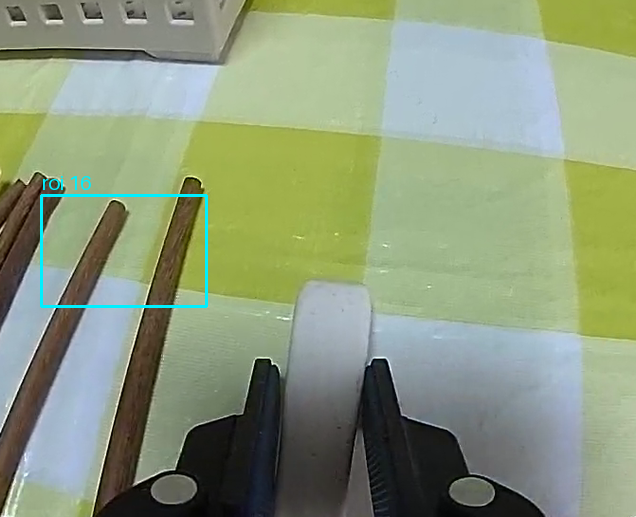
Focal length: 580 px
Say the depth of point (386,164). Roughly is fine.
Maybe 0.17m.
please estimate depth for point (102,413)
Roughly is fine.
Somewhere near 0.13m.
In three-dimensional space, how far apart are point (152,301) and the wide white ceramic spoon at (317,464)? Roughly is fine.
I get 0.06m.
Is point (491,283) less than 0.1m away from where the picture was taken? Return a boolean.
False
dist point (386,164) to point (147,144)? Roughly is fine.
Somewhere around 0.07m.
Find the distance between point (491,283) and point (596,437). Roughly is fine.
approx 0.05m
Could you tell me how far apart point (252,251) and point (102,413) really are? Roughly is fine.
About 0.06m, straight-line.
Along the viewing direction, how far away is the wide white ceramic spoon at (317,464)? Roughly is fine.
About 0.11m from the camera.
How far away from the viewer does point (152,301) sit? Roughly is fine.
About 0.14m.
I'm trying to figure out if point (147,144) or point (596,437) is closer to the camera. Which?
Point (596,437) is closer.
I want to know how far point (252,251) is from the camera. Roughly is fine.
About 0.15m from the camera.
